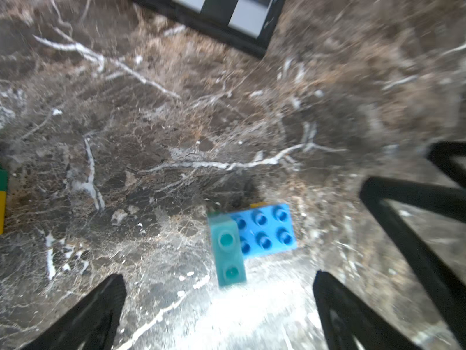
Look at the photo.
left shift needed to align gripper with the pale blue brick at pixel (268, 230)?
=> No.
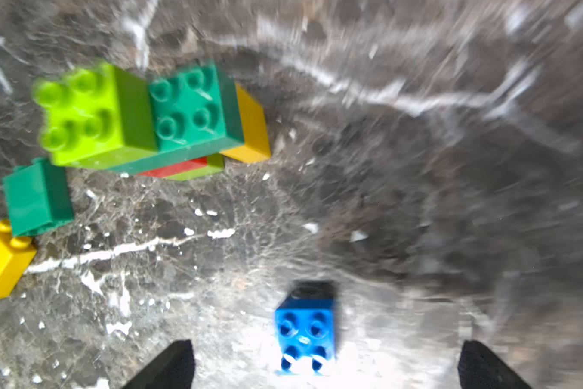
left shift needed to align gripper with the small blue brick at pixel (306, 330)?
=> Yes.
